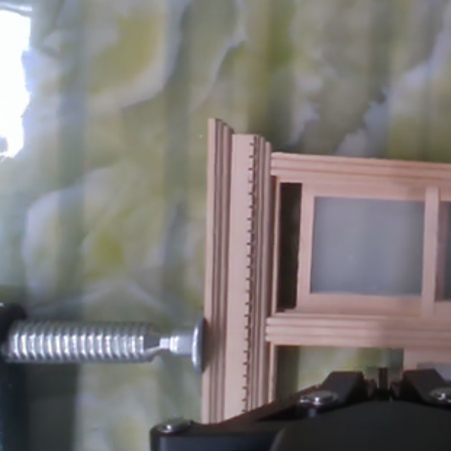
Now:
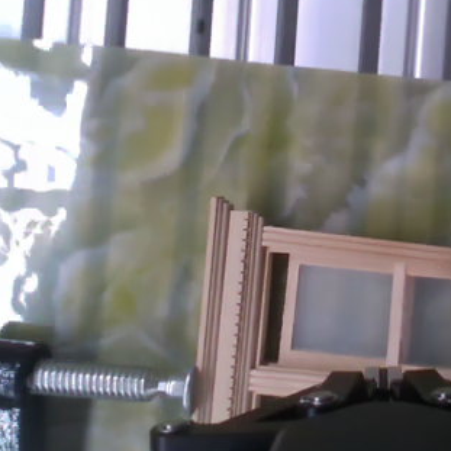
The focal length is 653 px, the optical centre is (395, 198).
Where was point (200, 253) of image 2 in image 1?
[196, 188]
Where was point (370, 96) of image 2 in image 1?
out of view
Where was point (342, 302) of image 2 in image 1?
[367, 236]
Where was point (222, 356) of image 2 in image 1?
[233, 303]
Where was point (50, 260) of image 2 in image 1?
[14, 205]
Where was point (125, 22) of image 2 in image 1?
out of view
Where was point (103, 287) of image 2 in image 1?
[83, 234]
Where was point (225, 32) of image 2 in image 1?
out of view
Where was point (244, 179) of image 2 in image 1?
[242, 98]
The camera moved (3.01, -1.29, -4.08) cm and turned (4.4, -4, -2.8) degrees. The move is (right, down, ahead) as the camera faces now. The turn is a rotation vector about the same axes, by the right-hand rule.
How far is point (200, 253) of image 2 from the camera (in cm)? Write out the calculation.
Match in image 1: (196, 188)
Lens distortion: small
With the camera's turn undone = (196, 188) rotated by (-4.4, 4, 2.8) degrees = (244, 229)
Disparity in x = 244 − 200 = 44 px
Pixels from centre = 244 − 395 = -151 px
Depth = (focal length × move right − pixels from centre × move ahead) / disparity = (653 × 3.01 − (-151) × (-4.08)) / 44 = (1965.53 − 616.08) / 44 = 1349.45 / 44 = 30.7 cm
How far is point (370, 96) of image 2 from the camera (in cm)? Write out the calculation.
Match in image 1: out of view, so can't triangulate
Estimated depth ≈ 30.8 cm
